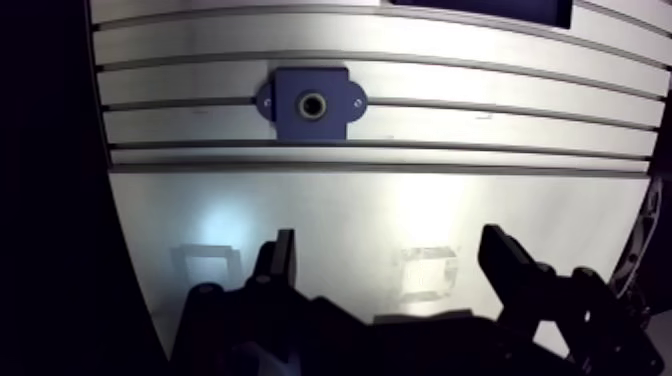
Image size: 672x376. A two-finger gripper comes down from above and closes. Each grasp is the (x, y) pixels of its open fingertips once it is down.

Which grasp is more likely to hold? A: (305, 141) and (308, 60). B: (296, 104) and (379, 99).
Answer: A

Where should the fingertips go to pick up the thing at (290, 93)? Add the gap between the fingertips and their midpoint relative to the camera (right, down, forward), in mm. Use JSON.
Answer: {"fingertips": [[301, 60], [302, 141]], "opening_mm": 90, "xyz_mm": [-21, -96, 403]}

